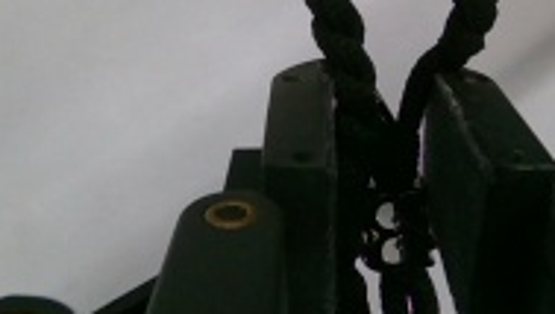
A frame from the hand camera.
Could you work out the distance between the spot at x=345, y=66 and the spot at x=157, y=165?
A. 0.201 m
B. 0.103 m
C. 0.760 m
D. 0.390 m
B. 0.103 m
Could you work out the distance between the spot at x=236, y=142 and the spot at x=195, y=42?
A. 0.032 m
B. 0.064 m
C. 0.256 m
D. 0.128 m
A. 0.032 m
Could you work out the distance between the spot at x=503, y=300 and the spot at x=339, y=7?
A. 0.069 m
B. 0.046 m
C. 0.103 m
B. 0.046 m
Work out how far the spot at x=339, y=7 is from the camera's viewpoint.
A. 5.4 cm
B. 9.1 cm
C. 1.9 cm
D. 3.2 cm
B. 9.1 cm
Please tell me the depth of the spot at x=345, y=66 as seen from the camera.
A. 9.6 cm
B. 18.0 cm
A. 9.6 cm
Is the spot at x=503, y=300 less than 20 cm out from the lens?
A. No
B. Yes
B. Yes
